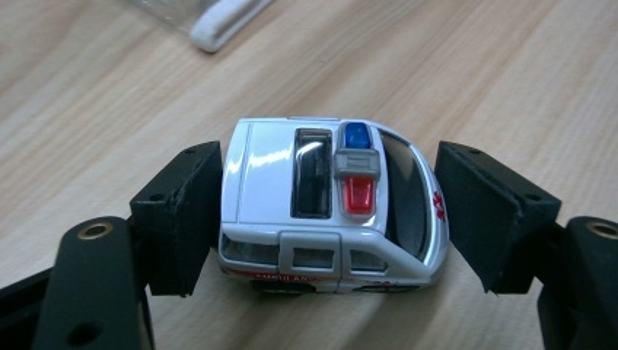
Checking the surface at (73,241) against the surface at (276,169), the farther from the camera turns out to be the surface at (276,169).
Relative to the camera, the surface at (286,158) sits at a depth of 8 centimetres.
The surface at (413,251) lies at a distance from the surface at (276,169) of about 4 centimetres.
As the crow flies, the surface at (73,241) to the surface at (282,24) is 12 centimetres.
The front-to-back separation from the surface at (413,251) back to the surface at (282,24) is 6 centimetres.
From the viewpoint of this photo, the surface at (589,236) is 6 centimetres away.
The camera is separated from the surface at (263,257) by 8 centimetres.
